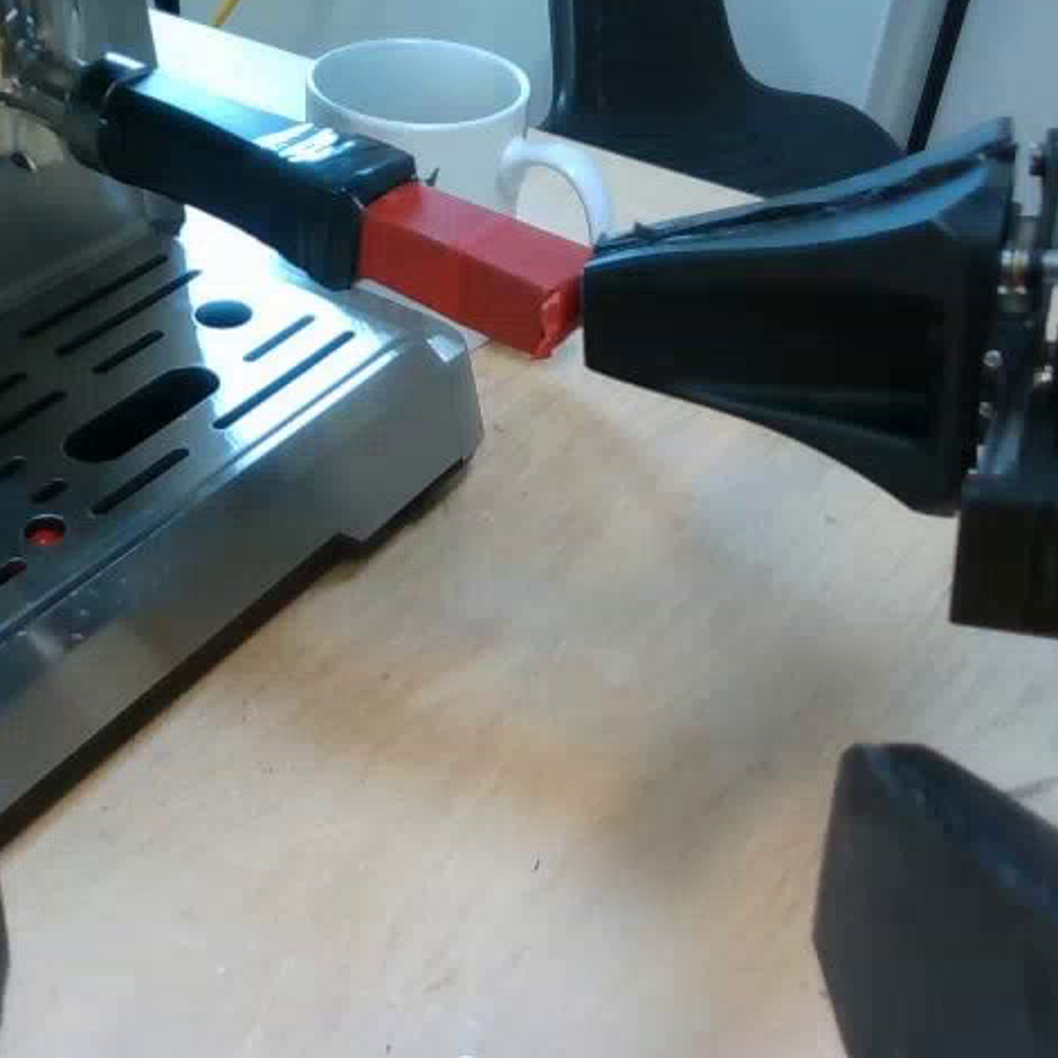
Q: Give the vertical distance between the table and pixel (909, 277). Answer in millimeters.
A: Approximately 178 millimetres.
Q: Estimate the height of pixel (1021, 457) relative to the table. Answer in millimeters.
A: Approximately 167 millimetres.
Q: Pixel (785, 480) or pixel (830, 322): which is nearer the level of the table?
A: Pixel (785, 480).
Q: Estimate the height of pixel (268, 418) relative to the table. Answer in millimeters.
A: Approximately 57 millimetres.
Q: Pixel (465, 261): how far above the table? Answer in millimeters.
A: Approximately 156 millimetres.
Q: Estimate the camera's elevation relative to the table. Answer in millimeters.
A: Approximately 284 millimetres.
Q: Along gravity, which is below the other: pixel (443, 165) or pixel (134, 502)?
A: Pixel (134, 502).
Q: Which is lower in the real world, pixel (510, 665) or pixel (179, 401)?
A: Pixel (510, 665).
